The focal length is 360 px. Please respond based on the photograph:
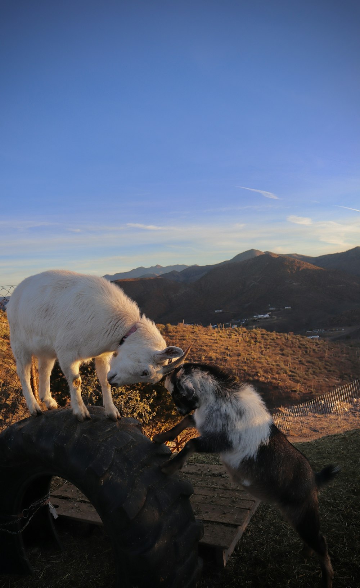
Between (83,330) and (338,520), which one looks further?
(338,520)

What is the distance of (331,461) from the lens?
5.70 m

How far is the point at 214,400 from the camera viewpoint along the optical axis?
2883 mm

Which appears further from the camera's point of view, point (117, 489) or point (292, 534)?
point (292, 534)

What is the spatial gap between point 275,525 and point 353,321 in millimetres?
52557

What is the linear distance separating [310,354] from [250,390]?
1323 inches

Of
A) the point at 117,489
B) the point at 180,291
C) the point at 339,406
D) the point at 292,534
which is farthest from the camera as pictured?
the point at 180,291

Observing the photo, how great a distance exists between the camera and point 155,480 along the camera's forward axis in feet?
8.75

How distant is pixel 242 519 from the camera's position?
355 cm

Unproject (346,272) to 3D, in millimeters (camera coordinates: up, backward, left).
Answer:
(4444, -75125, -34913)

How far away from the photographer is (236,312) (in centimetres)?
6341

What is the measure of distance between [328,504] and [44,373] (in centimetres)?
372

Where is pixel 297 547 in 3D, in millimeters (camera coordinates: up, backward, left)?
(-2587, -3660, -1202)

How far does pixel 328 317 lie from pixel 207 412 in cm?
5739

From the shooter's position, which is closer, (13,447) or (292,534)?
(13,447)

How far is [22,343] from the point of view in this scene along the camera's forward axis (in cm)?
370

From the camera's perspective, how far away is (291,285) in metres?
68.0

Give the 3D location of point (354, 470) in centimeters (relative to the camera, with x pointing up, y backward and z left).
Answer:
(-258, -527, -257)

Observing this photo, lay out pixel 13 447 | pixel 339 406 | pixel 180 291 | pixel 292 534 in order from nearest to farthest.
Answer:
1. pixel 13 447
2. pixel 292 534
3. pixel 339 406
4. pixel 180 291

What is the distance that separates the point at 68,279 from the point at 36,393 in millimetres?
1711

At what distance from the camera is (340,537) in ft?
12.3

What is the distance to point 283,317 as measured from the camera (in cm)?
5553

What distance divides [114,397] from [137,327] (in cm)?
590
